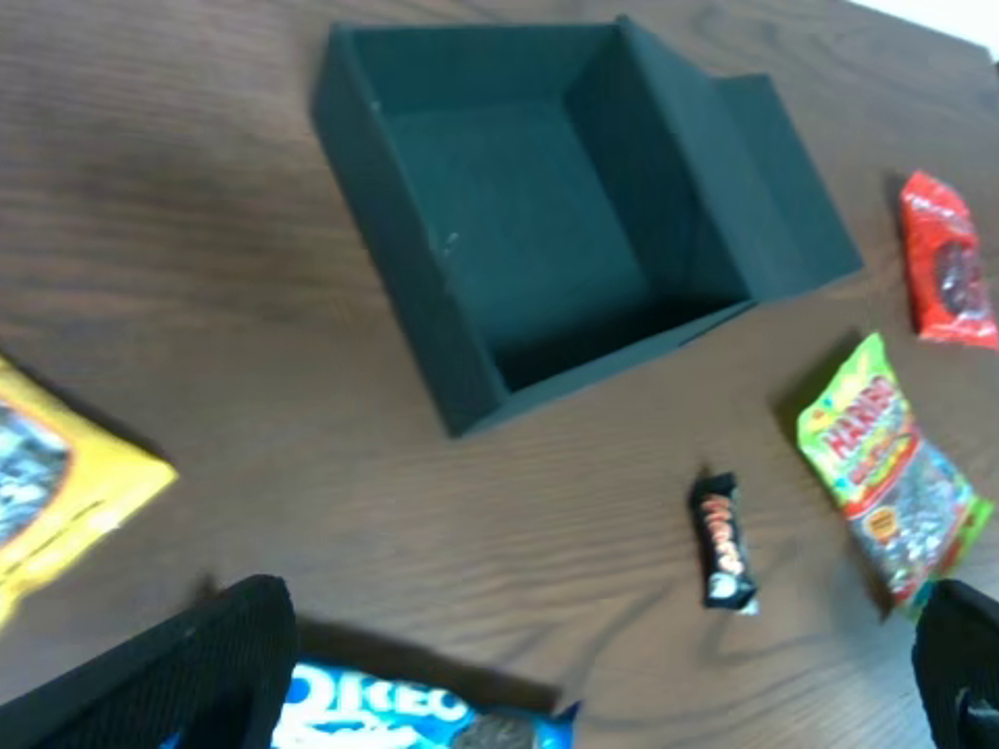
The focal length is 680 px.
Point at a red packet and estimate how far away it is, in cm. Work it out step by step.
Position in the image: (950, 292)
Opposite edges: (921, 174), (961, 342)
Size in pixels = √((961 - 921)² + (342 - 174)²) = 173 px
Actual size ≈ 17.0 cm
Depth = focal length · actual size / size in pixels = 680 · 17.0 / 173 = 66.8 cm
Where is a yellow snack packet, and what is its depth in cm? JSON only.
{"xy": [38, 479], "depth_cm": 25.3}
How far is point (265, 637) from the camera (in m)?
0.09
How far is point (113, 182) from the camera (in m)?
0.32
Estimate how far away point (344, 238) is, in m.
0.37
